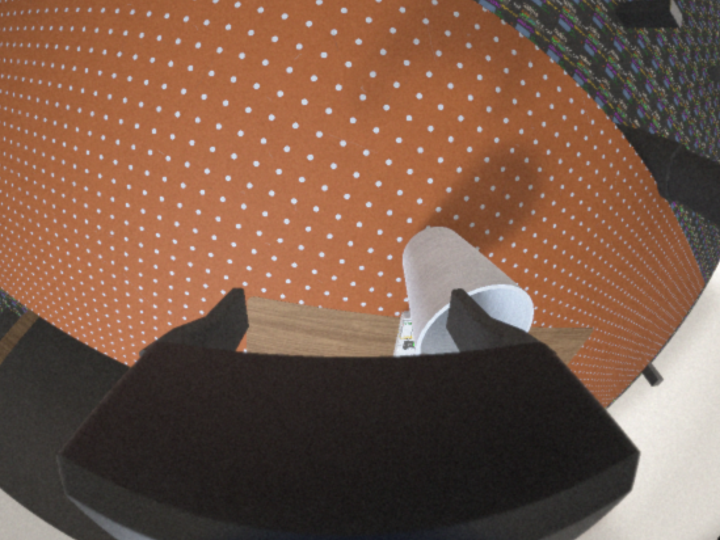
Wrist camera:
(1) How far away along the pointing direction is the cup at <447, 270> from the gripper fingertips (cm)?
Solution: Roughly 6.5 cm.
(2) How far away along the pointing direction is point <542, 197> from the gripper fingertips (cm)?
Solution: Roughly 14.4 cm.
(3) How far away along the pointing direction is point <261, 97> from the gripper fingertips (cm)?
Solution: Roughly 11.5 cm.
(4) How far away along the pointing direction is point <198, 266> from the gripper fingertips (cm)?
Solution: Roughly 14.5 cm.
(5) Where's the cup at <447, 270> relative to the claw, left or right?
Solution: Right.
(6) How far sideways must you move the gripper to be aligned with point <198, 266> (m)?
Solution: Left by 0.151 m.
